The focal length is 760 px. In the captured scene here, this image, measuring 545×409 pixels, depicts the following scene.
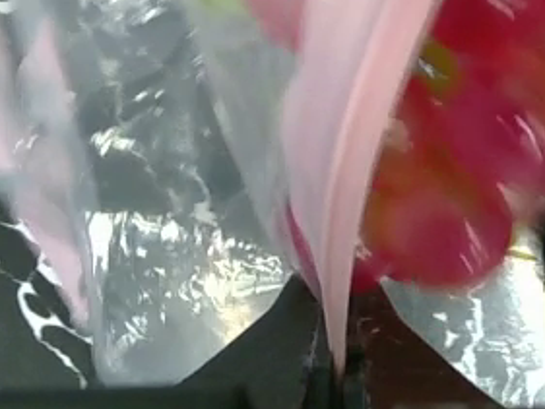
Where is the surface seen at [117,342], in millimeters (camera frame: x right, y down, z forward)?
(-63, 56, 321)

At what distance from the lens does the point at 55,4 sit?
12.53 inches

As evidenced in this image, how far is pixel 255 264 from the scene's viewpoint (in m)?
0.313

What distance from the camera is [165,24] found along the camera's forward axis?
0.310 metres

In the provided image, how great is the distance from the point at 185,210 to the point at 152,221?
0.015 metres

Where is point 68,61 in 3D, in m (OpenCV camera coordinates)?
(-0.083, -0.059, 0.318)

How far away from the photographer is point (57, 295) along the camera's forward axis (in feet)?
1.051

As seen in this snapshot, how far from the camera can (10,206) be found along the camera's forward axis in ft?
1.055

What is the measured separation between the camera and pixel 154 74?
1.029ft

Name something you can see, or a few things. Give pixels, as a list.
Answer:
- thin pink zipper strip (379, 76)

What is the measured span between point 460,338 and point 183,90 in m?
0.150

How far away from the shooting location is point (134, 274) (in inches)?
12.71

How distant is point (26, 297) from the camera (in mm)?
323
